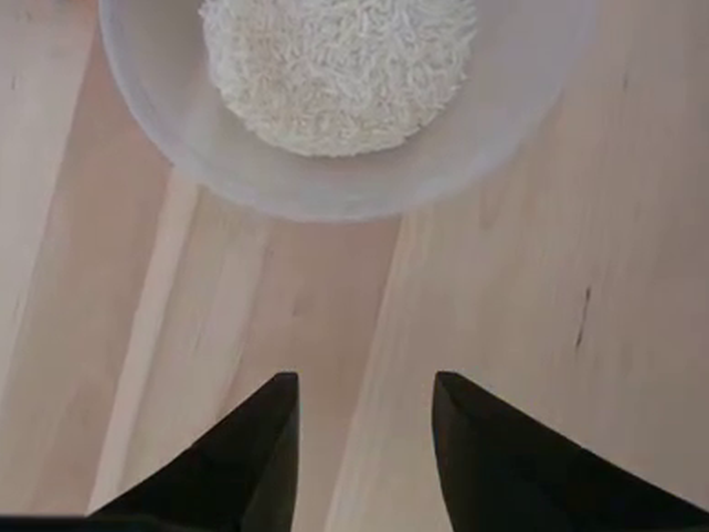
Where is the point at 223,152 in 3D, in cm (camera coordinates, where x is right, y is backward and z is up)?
(-4.9, -22.1, 4.2)

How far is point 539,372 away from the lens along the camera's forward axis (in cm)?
22.7

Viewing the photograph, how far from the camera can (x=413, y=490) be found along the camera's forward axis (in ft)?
0.736

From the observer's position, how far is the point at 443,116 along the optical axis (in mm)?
224

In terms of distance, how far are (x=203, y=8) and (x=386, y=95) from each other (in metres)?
0.078

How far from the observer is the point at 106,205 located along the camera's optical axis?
0.773ft

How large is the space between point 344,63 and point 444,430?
0.164m

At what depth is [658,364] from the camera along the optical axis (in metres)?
0.226

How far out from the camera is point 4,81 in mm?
240

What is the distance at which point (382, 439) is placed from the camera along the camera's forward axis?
0.742 ft

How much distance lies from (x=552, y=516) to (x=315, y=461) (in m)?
0.174

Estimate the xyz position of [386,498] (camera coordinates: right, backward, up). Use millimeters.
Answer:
(12, -224, -89)

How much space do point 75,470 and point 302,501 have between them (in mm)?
93

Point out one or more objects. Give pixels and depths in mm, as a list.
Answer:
- bowl (338, 48): 224 mm

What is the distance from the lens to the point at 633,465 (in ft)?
0.733
